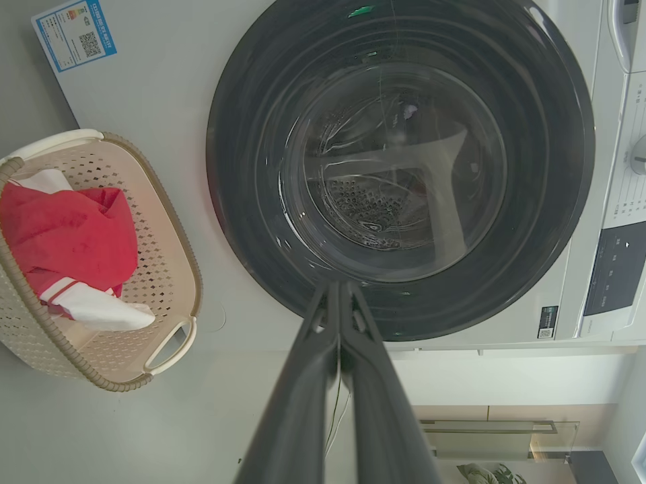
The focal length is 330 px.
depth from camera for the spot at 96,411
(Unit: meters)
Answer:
0.491 meters
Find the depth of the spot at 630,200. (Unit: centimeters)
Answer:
33.0 centimeters
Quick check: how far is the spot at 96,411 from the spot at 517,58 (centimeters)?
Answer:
69.0 centimeters
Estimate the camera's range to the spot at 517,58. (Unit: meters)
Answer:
0.299 meters
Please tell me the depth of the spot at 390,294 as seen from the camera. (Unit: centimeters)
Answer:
46.0 centimeters
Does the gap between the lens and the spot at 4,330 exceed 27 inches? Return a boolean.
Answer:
false
